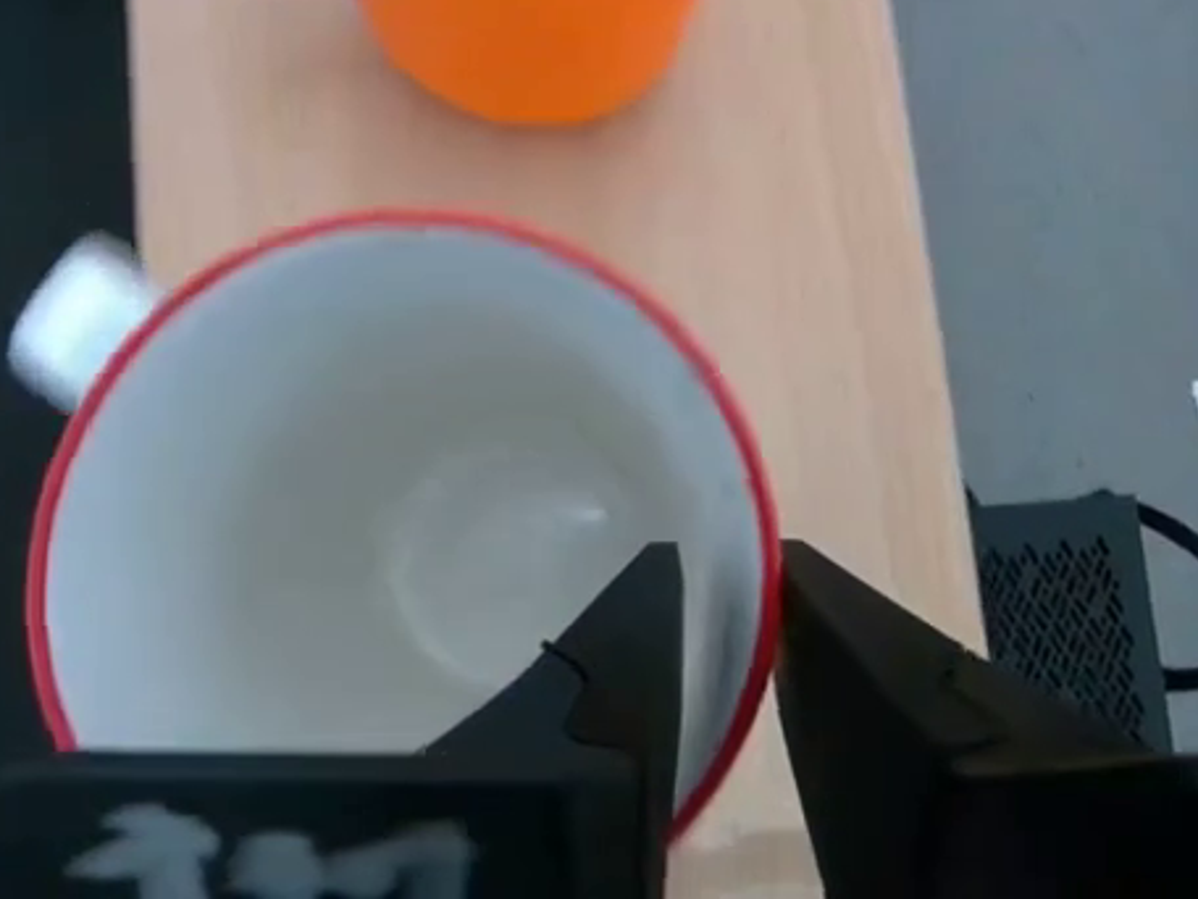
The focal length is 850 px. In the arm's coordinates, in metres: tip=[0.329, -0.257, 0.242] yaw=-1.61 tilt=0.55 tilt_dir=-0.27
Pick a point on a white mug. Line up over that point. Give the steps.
White mug: pixel (377, 532)
Spot straight below the gripper: (628, 576)
Offset right in the picture ≈ -0.049 m
Offset up in the picture ≈ 0.007 m
Picture right, in the arm's axes = (cos(yaw), sin(yaw)) = (cos(-1.61), sin(-1.61)) = (-0.039, -0.999)
Picture up, in the arm's axes = (-sin(yaw), cos(yaw)) = (0.999, -0.039)
Move = offset right · picture right + offset up · picture up = -0.049 · (-0.039, -0.999) + 0.007 · (0.999, -0.039) = (0.009, 0.049) m
New position = tip + move = (0.329, -0.257) + (0.009, 0.049) = (0.338, -0.208) m
Distance to move = √(0.009² + 0.049²) = 0.050 m
Lined up before the move (within 0.02 m)? 0.050 ≥ 0.02, so no
